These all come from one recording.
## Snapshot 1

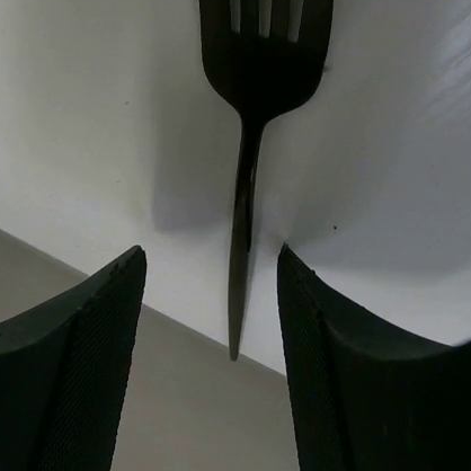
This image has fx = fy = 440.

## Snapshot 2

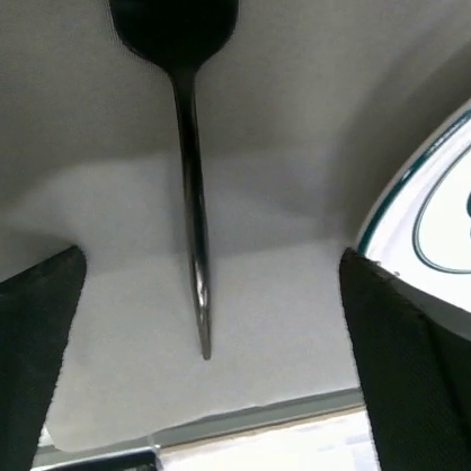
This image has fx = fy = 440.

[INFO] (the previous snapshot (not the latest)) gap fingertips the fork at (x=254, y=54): 7.5 cm
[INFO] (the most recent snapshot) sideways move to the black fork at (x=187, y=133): Left 0.4 cm
